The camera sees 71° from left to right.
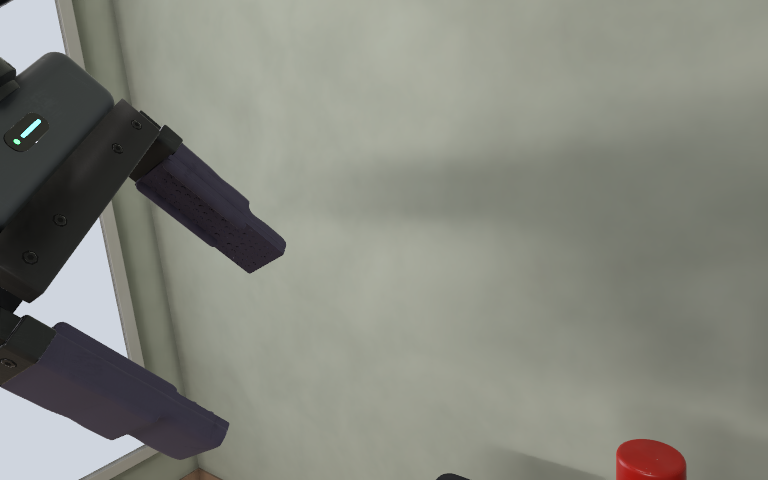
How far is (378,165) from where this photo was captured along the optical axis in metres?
1.21

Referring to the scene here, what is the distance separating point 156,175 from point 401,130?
0.93 metres

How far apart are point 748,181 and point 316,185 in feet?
2.93

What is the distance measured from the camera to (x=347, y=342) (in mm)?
1393

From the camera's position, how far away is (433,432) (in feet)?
4.20

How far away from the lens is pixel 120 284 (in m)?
1.74

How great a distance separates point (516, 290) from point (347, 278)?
450mm

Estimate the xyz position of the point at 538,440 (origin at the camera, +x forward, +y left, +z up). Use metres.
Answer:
(1.109, -0.319, -0.413)

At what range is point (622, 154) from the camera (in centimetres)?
89.3

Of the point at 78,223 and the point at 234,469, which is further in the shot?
the point at 234,469

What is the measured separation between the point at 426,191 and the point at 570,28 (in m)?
0.41

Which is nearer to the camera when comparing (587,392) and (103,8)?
(587,392)

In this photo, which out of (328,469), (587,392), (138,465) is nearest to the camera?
(587,392)

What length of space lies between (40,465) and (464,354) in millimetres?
1334

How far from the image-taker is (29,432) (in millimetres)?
1568

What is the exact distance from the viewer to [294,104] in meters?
1.32

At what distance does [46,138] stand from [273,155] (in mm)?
1248

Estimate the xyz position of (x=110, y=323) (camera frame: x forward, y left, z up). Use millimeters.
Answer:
(1741, 886, -270)

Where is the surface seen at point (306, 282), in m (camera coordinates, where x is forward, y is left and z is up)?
(1.439, 0.207, -0.114)

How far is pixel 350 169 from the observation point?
126.0cm

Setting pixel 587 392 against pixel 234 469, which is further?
pixel 234 469

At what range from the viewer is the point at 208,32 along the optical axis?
146.3 cm

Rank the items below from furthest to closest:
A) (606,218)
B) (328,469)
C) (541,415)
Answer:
(328,469) > (541,415) > (606,218)
